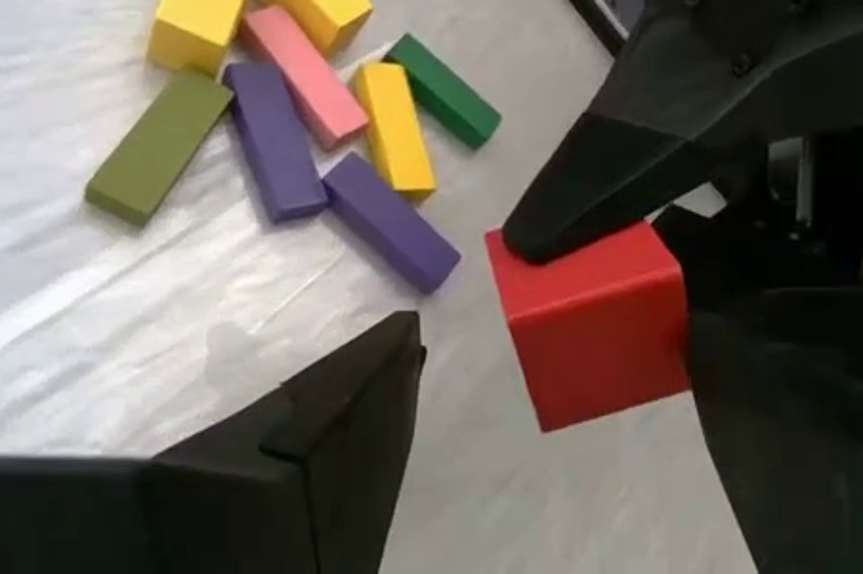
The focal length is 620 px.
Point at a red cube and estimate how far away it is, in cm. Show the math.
Position in the image: (594, 325)
Opposite edges: (511, 334), (684, 286)
Apparent span = √((684 - 511)² + (334 - 286)²) = 180 px
Real span ≈ 3.1 cm
Depth = focal length × real span / apparent span = 620 × 3.1 / 180 = 10.7 cm
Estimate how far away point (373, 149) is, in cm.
32.2
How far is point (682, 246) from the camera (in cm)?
16.5
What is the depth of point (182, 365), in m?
0.237
